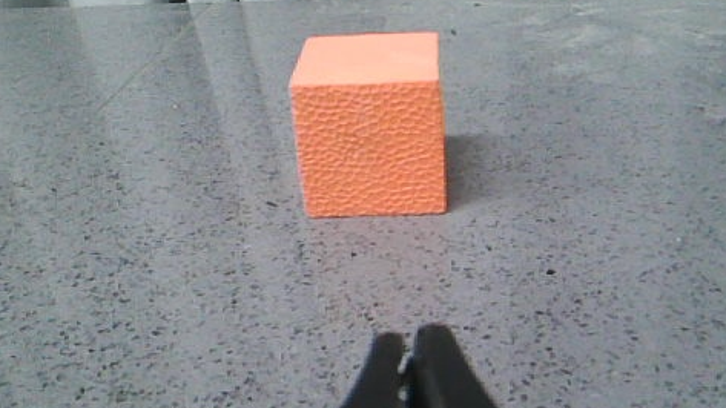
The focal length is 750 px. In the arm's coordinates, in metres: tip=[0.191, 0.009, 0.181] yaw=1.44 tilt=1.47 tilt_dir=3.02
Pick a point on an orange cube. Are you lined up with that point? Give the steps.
Orange cube: at (369, 120)
Where the gripper would land, going straight down: below the picture
Error right in the picture ≈ -0.022 m
Error up in the picture ≈ 0.186 m
Picture right, in the arm's axes = (cos(yaw), sin(yaw)) = (cos(1.44), sin(1.44)) = (0.130, 0.991)
Picture up, in the arm's axes = (-sin(yaw), cos(yaw)) = (-0.991, 0.130)
Move = error right · picture right + error up · picture up = -0.022 · (0.130, 0.991) + 0.186 · (-0.991, 0.130) = (-0.187, 0.002) m
Goal = tip + move = (0.191, 0.009) + (-0.187, 0.002) = (0.004, 0.011) m
Length of the move = √((-0.187)² + 0.002²) = 0.187 m
Lined up (within 0.02 m)? 0.187 ≥ 0.02, so no
